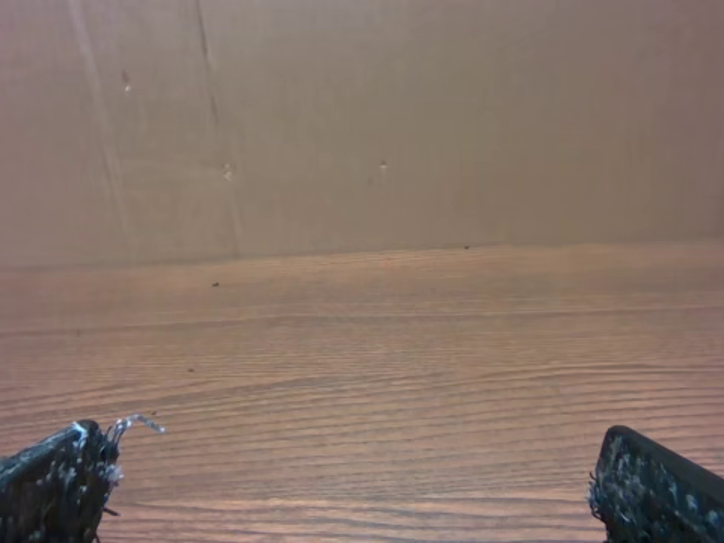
### The spot at (462, 134) — depth? In millimetres, please. Number only.
578

### Tell me the distance from the viewpoint to the spot at (236, 199). In millimetres, please. Number only.
618

### does the spot at (596, 436) exceed 800 mm in distance from the camera
no

### The spot at (596, 436) is how far from the spot at (136, 222)? In millimetres, please. Number only.
571

### Is the spot at (8, 138) less than 260 mm away from where the picture was taken?
no

